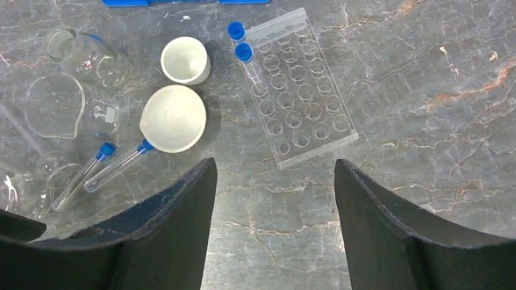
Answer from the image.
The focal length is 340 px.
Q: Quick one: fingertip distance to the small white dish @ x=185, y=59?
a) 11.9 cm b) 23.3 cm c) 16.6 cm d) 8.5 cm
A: b) 23.3 cm
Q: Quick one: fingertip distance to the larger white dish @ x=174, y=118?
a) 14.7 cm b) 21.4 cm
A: b) 21.4 cm
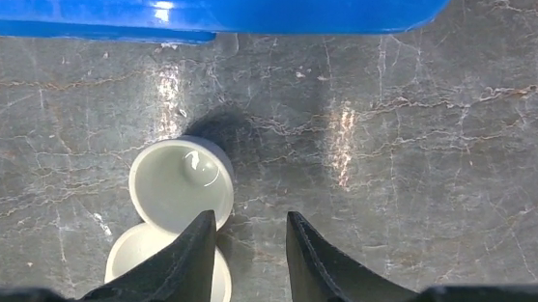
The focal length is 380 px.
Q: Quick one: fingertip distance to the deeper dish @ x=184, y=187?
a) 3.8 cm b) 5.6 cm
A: b) 5.6 cm
